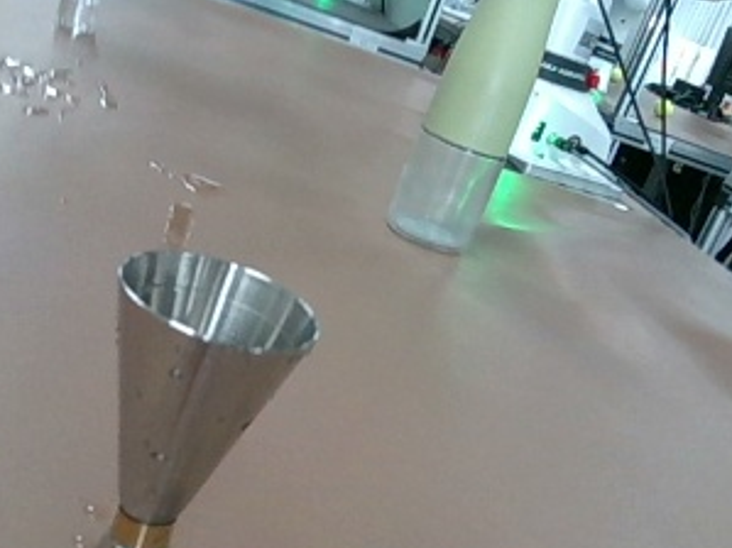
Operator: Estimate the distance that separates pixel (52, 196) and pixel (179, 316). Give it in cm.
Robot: Approximately 36.8 centimeters
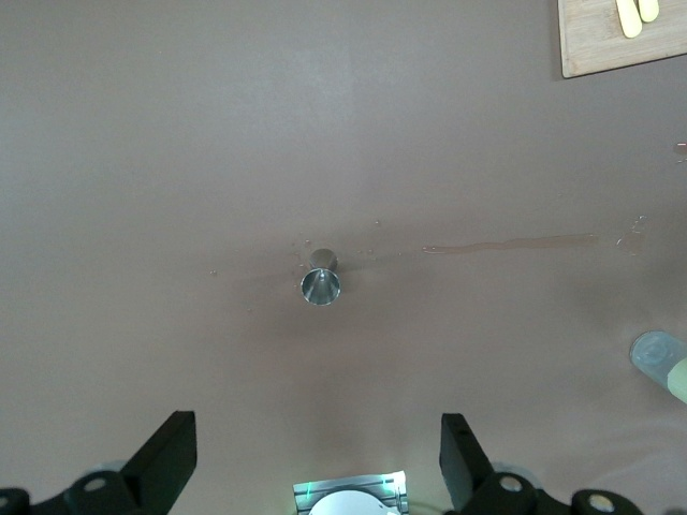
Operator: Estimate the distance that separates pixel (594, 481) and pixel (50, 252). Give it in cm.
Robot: Approximately 97.4 centimeters
